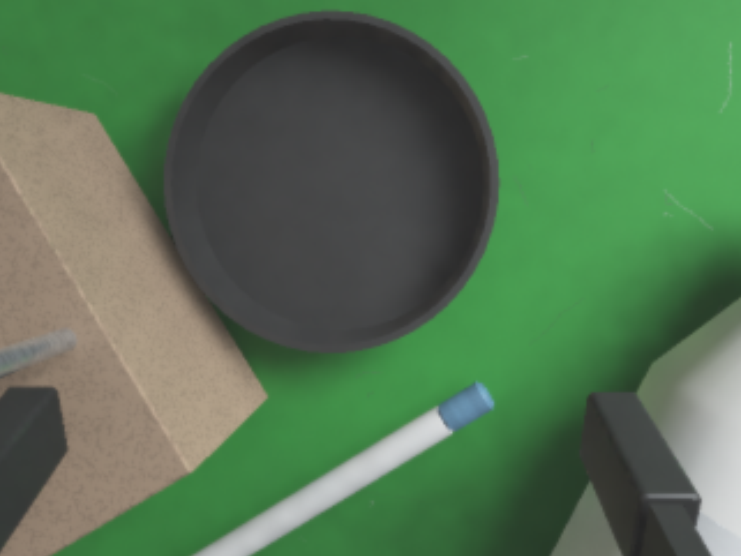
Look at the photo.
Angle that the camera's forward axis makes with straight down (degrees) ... 11°
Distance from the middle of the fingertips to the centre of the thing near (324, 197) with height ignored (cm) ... 5 centimeters
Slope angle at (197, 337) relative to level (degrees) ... 90°
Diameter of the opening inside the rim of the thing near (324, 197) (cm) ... 8 centimeters
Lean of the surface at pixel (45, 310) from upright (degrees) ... 90°
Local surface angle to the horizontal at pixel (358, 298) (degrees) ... 0°
